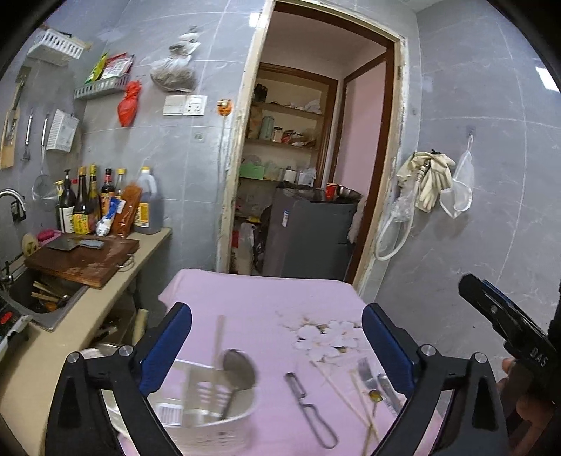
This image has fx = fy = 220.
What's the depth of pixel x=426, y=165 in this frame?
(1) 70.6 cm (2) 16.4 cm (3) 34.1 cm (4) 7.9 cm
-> (1) 70.6 cm
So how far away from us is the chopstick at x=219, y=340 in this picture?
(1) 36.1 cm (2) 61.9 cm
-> (1) 36.1 cm
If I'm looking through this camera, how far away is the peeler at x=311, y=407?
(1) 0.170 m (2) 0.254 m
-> (2) 0.254 m
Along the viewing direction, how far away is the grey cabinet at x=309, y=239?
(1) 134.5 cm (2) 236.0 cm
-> (1) 134.5 cm
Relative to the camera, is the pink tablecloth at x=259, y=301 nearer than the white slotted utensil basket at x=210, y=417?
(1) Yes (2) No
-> (2) No
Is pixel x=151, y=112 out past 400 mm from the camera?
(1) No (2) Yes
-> (2) Yes
